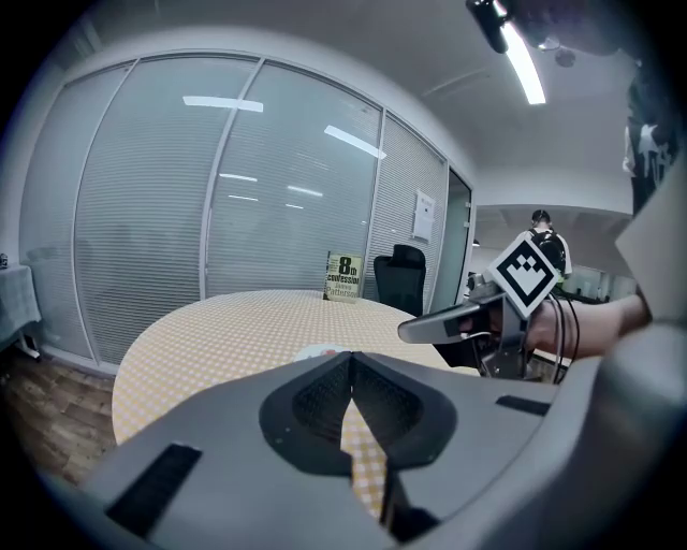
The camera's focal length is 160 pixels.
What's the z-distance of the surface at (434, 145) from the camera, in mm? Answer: around 1413 mm
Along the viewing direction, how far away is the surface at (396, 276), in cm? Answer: around 118.9 cm
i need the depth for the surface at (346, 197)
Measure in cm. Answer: around 108.3 cm
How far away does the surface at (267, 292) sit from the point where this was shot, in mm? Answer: around 794 mm
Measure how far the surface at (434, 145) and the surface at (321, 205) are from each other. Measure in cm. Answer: around 159.2 cm
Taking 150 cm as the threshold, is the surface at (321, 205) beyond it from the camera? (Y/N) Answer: N
